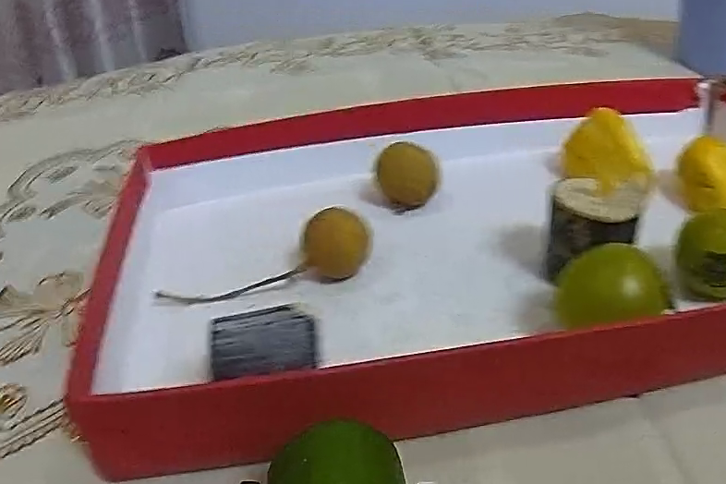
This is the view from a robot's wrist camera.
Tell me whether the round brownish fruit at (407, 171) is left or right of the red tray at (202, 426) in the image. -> right
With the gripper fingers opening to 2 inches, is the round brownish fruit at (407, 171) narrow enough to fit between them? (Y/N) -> Y
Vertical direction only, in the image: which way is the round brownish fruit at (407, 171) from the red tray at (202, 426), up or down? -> up
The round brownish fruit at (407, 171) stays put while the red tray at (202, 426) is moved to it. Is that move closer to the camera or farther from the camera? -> farther
